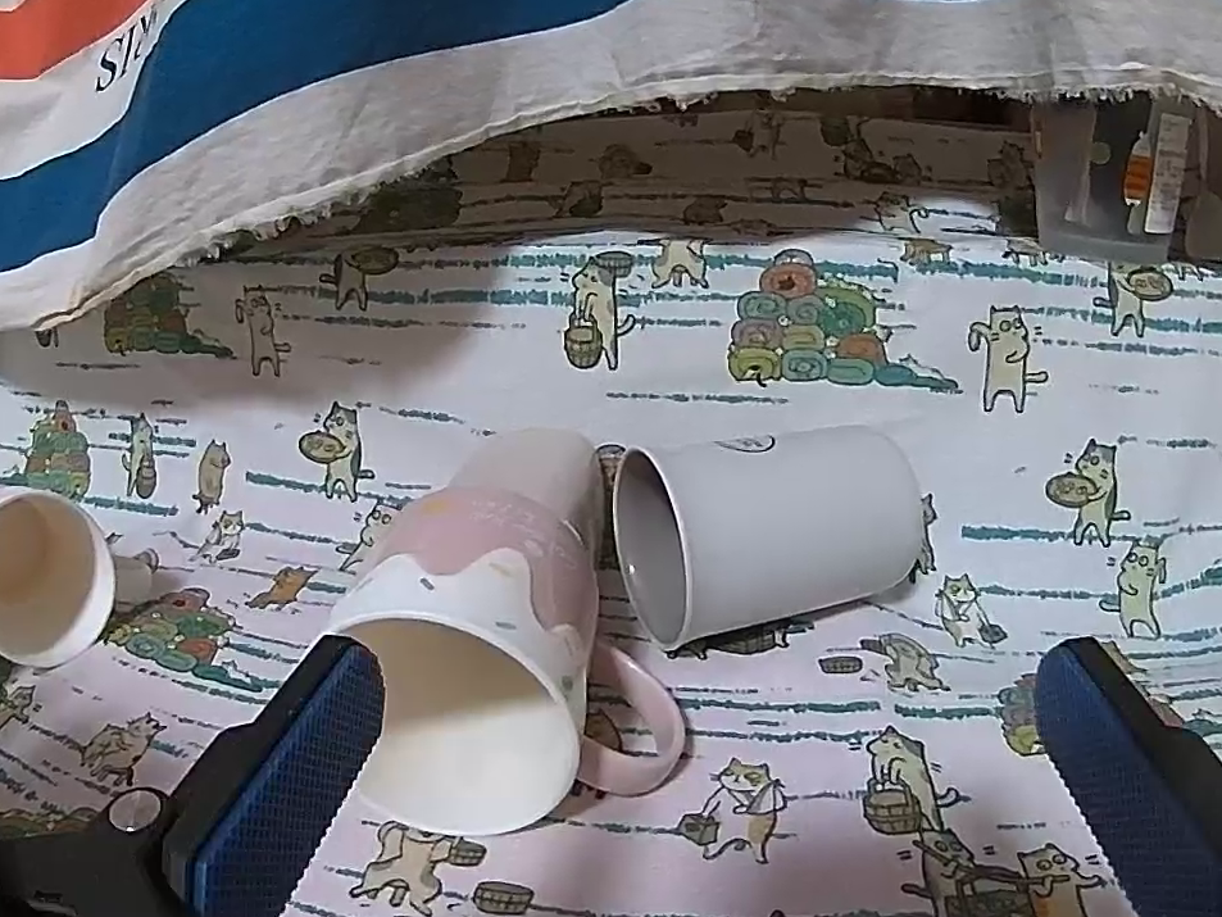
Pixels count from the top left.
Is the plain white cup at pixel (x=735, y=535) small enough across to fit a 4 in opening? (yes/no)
yes

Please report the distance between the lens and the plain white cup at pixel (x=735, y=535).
about 11.2 in

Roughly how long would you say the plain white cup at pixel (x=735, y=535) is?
about 5.2 in

